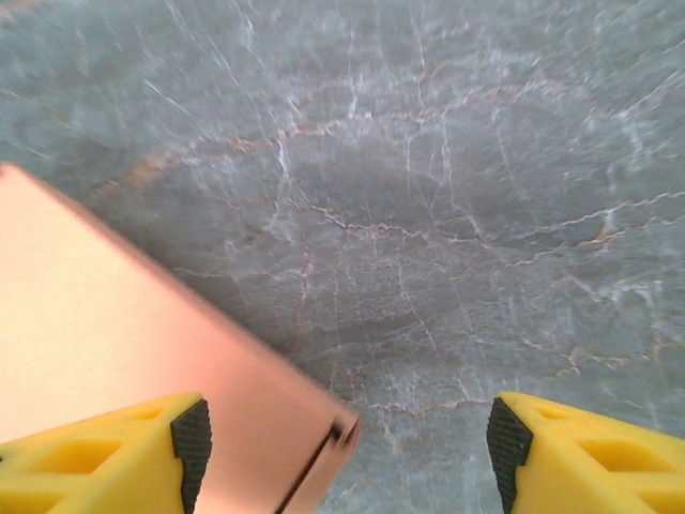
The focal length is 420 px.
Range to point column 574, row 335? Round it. roughly 16 centimetres
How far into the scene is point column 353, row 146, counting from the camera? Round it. roughly 18 centimetres
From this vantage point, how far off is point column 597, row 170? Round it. roughly 17 centimetres
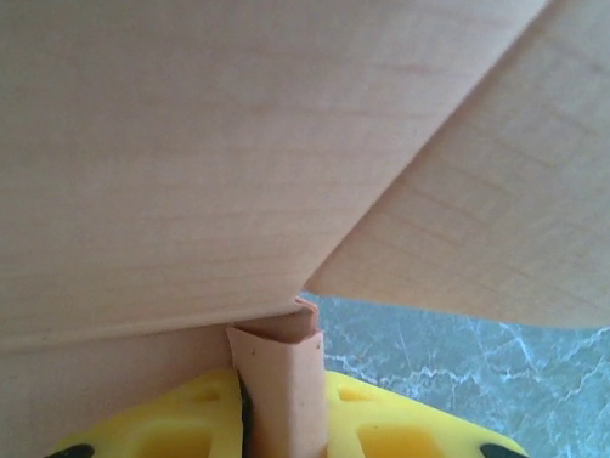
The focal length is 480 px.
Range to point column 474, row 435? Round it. roughly 7 centimetres
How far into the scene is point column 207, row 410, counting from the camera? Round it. roughly 7 centimetres
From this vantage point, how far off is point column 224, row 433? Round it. roughly 7 centimetres
